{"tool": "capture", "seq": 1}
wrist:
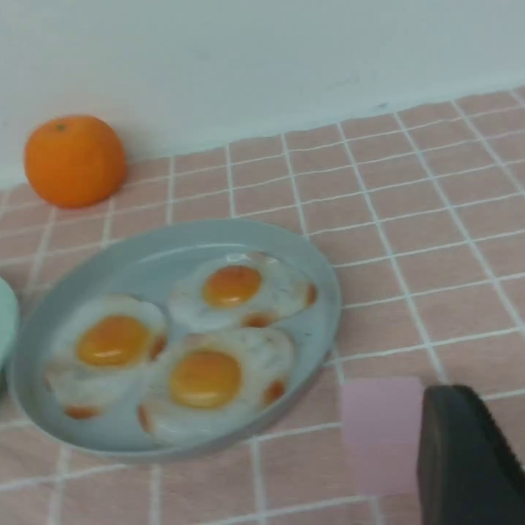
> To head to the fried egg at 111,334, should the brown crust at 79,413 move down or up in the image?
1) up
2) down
1
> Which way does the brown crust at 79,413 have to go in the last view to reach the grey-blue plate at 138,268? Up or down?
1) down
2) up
2
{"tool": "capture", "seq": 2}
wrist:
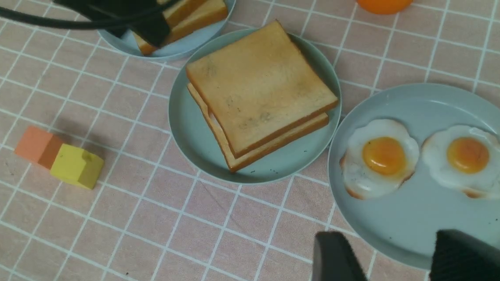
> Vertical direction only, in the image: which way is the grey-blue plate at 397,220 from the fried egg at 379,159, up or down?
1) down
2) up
1
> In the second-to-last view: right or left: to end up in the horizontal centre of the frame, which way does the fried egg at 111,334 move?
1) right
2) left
1
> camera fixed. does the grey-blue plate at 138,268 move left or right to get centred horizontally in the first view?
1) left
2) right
2
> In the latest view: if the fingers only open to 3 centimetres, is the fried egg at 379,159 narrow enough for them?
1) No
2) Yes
1
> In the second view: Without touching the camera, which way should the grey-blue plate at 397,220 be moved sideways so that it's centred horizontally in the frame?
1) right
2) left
2
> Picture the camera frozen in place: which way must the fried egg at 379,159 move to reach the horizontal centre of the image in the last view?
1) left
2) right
1
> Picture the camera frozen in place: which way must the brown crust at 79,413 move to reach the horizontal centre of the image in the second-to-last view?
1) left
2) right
2
